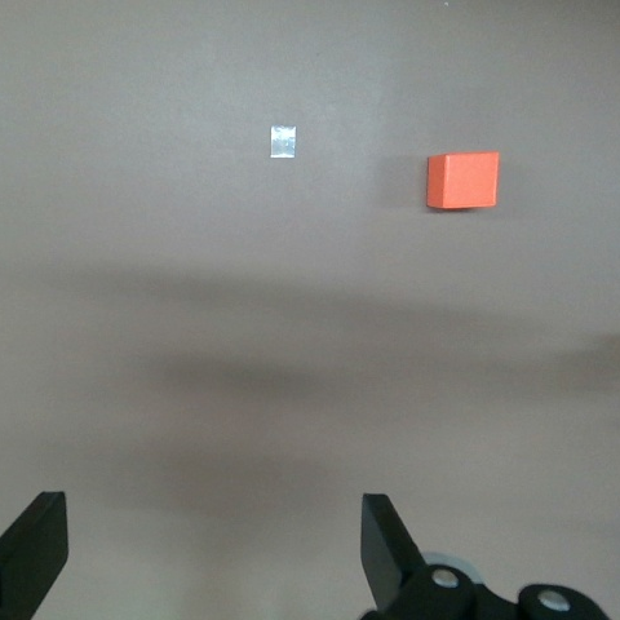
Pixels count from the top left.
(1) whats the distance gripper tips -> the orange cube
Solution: 41.0 cm
